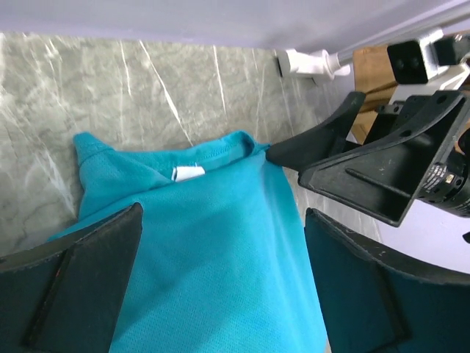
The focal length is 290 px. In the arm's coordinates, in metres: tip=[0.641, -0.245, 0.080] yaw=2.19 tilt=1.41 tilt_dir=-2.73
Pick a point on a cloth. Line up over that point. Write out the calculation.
Cloth: at (221, 282)
Going straight down, the gripper lands at: (175, 223)
Offset right in the picture: about 0.037 m
Offset up in the picture: about -0.030 m
Picture right, in the arm's axes = (cos(yaw), sin(yaw)) = (cos(2.19), sin(2.19)) = (-0.580, 0.814)
Picture up, in the arm's axes = (-sin(yaw), cos(yaw)) = (-0.814, -0.580)
Move = offset right * picture right + offset up * picture up = 0.037 * (-0.580, 0.814) + (-0.030) * (-0.814, -0.580) = (0.003, 0.048) m
Target = tip + move = (0.641, -0.245) + (0.003, 0.048) = (0.644, -0.197) m
Distance to move = sqrt(0.003^2 + 0.048^2) = 0.048 m
Already lined up (within 0.02 m)? 0.048 >= 0.02, so no
